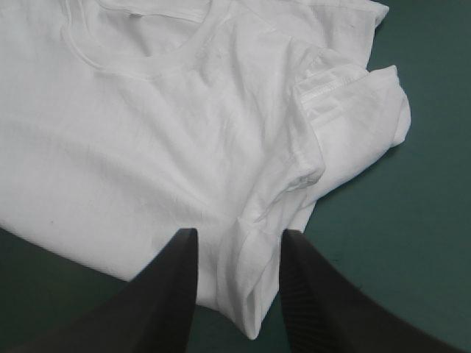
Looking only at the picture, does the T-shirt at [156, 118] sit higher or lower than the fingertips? In the picture, the T-shirt at [156, 118] appears higher than the fingertips.
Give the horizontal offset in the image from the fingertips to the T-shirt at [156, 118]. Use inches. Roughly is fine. I need to move sideways to line up with the T-shirt at [156, 118], and the move is 3 in to the left.
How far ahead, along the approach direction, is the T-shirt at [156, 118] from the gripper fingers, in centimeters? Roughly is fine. The approach depth from the fingertips to the T-shirt at [156, 118] is about 22 cm.
